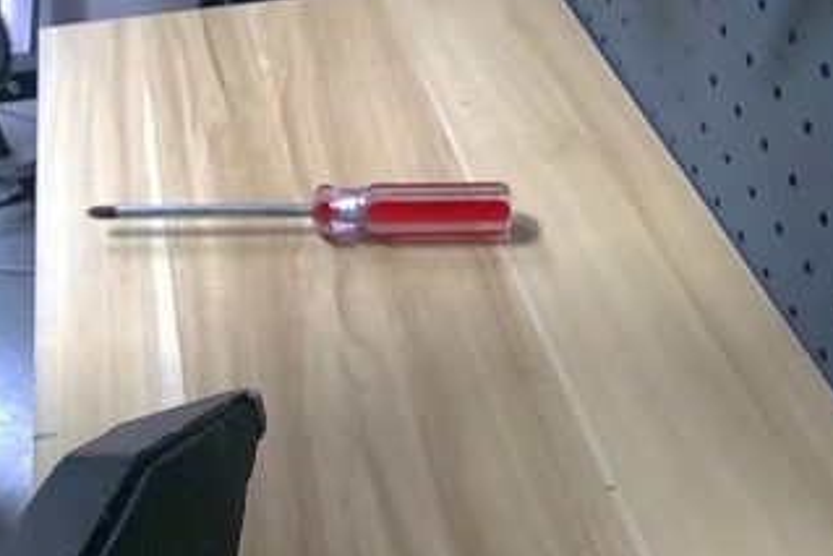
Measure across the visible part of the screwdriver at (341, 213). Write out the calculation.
Real span ≈ 18.3 cm
Edge pixels: (92, 218), (513, 211)
Apparent span = √((513 − 92)² + (218 − 211)²) = 421 px
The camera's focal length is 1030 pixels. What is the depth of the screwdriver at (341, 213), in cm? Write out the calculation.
Distance from the camera = focal length × real span / apparent span = 1030 × 18.3 / 421 = 44.8 cm
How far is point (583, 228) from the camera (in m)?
0.46
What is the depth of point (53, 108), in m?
0.52
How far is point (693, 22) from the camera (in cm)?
45.5
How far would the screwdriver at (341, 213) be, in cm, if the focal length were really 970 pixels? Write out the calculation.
Distance from the camera = focal length × real span / apparent span = 970 × 18.3 / 421 = 42.2 cm
